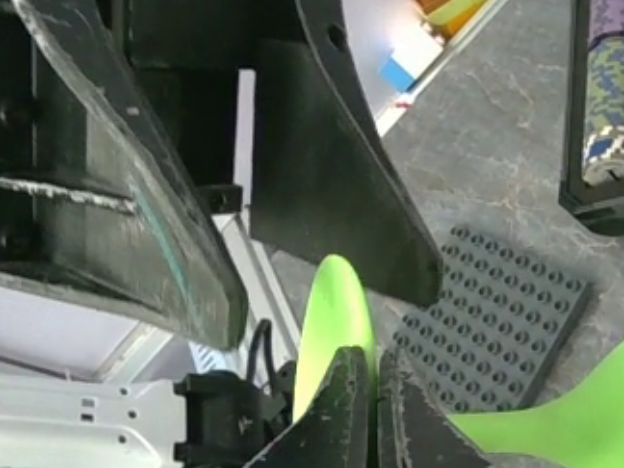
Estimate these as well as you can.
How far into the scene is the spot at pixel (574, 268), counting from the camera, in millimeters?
581
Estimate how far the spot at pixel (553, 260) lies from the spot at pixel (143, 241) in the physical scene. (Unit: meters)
0.470
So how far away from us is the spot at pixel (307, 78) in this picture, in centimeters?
23.0
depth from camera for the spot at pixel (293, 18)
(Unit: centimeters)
23.2
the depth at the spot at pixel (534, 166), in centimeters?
64.3
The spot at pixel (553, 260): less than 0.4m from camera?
No
